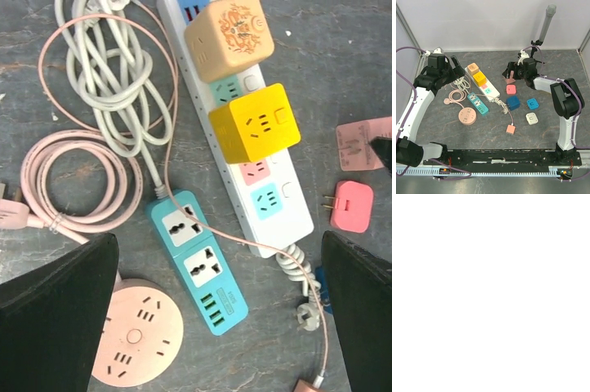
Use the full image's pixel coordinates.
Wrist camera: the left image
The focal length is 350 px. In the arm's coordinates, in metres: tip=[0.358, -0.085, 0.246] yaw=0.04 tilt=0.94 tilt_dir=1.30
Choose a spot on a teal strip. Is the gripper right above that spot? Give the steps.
Teal strip: at (197, 261)
Going straight down, the gripper lands at: (131, 215)
Offset right in the picture: about 0.062 m
Offset up in the picture: about -0.049 m
Picture right, in the arm's axes = (cos(yaw), sin(yaw)) = (cos(0.04), sin(0.04)) = (0.999, 0.040)
Picture up, in the arm's axes = (-sin(yaw), cos(yaw)) = (-0.040, 0.999)
Move = offset right * picture right + offset up * picture up = 0.062 * (0.999, 0.040) + (-0.049) * (-0.040, 0.999) = (0.064, -0.046) m
Target = tip + move = (0.358, -0.085) + (0.064, -0.046) = (0.422, -0.131) m
Length of the move = sqrt(0.064^2 + (-0.046)^2) = 0.079 m
Lined up (within 0.02 m)? 0.079 >= 0.02, so no
